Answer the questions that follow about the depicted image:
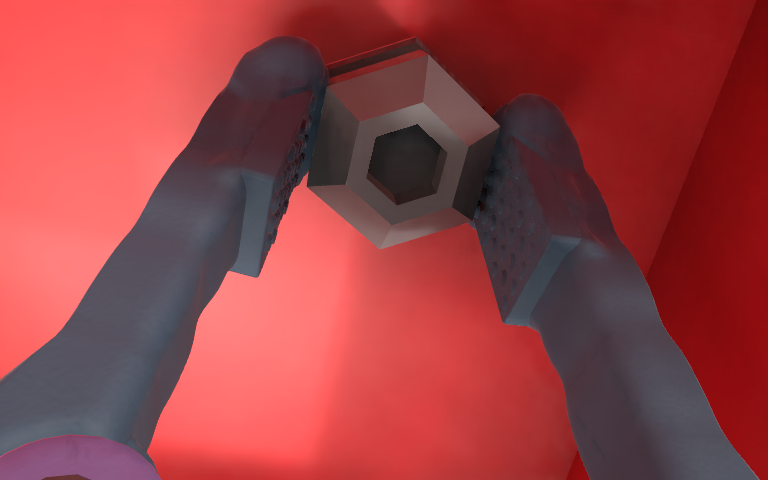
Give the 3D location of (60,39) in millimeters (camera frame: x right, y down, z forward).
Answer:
(-67, -42, 136)

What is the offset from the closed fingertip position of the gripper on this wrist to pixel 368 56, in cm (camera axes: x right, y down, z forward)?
(-0.6, -1.6, 0.3)

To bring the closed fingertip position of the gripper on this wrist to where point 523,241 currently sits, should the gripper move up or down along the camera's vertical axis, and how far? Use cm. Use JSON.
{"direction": "down", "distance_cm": 2.2}

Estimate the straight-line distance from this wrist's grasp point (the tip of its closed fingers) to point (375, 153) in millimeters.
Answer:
14

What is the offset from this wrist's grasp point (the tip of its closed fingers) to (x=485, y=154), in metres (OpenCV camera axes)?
(0.016, 0.006, -0.012)

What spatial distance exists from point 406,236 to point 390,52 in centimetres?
4.0

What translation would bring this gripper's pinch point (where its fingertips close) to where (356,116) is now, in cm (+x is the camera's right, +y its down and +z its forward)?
(-0.8, 0.0, -2.0)

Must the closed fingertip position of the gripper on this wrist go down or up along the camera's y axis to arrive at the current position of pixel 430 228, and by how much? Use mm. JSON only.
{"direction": "down", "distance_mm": 20}

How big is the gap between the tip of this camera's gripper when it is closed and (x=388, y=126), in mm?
20

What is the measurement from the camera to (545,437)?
0.589 feet

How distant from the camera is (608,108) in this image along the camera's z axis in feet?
0.490

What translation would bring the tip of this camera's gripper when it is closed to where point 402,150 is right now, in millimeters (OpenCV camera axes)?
(0, 5, -11)

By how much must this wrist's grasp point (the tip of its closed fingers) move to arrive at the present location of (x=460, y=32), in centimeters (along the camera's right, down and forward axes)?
(1.3, -2.3, 0.7)

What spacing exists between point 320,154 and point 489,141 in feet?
0.103

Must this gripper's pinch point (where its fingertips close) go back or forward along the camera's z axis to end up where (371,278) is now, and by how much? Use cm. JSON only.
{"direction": "forward", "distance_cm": 2.6}

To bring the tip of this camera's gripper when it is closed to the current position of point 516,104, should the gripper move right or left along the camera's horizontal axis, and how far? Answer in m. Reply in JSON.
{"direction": "right", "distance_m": 0.022}

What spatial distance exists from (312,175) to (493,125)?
1.37 inches

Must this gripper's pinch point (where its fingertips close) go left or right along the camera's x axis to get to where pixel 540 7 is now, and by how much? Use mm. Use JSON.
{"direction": "right", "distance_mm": 30}

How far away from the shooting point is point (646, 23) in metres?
0.144

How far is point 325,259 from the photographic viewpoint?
0.157m
